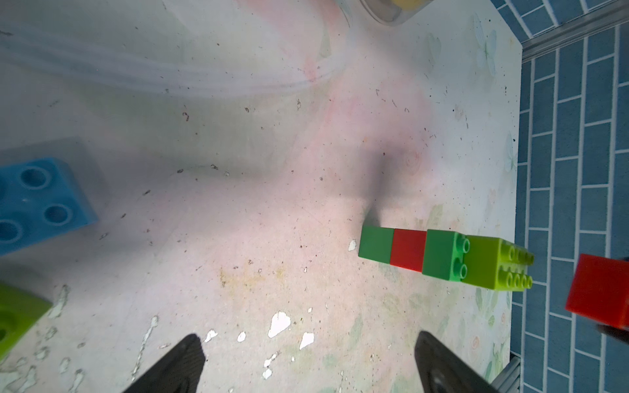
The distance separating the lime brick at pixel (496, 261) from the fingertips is 13.5 cm.
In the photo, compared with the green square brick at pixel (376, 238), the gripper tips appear lower.
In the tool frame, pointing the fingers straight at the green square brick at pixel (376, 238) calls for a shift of 6.7 cm right and 3.2 cm down.
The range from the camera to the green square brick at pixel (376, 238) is 21.5 cm.
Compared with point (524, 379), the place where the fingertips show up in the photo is higher.
